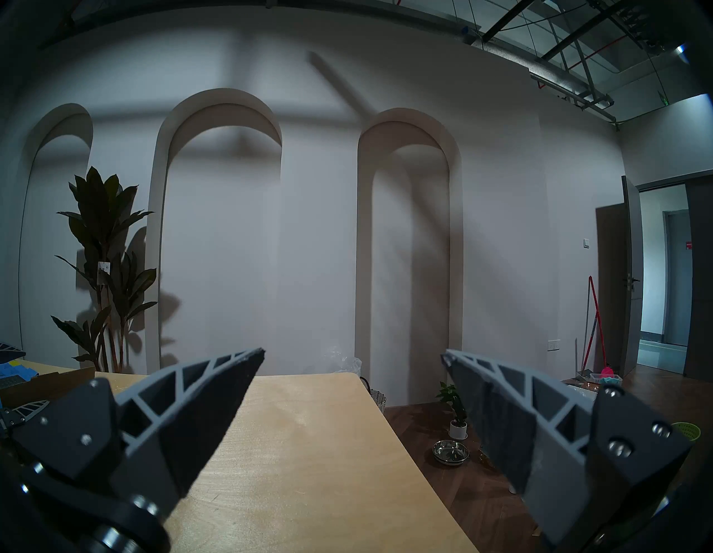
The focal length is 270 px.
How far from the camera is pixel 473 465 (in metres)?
1.329

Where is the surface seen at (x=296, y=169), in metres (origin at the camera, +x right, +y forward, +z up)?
(-0.354, 1.683, 0.671)

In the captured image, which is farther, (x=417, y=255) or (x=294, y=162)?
(x=417, y=255)

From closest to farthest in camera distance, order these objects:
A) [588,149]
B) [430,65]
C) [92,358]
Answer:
[92,358], [430,65], [588,149]

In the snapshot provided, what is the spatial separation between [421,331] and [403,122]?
64.20 inches

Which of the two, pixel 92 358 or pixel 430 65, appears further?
pixel 430 65

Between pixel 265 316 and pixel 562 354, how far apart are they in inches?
108.03

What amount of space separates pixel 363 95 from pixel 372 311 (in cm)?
153.1

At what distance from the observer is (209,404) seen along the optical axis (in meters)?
0.073

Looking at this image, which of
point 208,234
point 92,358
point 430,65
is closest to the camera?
point 92,358

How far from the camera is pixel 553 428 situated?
5.4cm

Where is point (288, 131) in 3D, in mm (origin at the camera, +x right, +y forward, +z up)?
(-415, 1673, 923)

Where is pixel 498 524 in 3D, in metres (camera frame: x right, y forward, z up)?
(0.622, 0.913, -1.061)

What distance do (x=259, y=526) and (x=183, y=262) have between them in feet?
6.005

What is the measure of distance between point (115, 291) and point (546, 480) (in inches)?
73.74

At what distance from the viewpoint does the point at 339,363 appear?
5.449ft

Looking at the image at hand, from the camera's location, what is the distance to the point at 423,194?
81.63 inches

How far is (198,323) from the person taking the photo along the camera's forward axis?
171.4cm

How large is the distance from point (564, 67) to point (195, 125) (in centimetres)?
426.8

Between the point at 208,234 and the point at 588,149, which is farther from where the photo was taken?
the point at 588,149

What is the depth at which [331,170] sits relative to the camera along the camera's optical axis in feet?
5.678

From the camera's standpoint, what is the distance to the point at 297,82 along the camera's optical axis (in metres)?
1.688

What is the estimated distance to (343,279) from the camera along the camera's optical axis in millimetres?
1739
